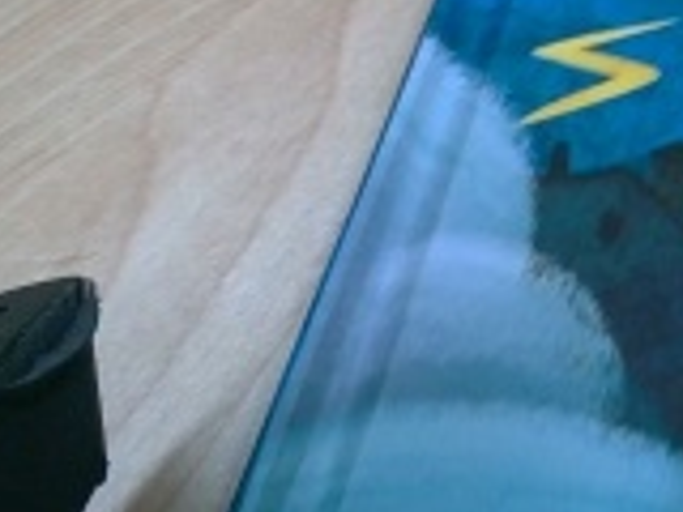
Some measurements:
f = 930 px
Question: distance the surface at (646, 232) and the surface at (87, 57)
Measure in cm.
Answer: It comes to 8.4 cm.

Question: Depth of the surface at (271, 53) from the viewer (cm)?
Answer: Roughly 14.2 cm.

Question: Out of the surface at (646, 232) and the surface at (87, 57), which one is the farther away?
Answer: It would be the surface at (87, 57).

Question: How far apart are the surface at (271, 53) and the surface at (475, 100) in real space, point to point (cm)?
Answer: My estimate is 3.2 cm.

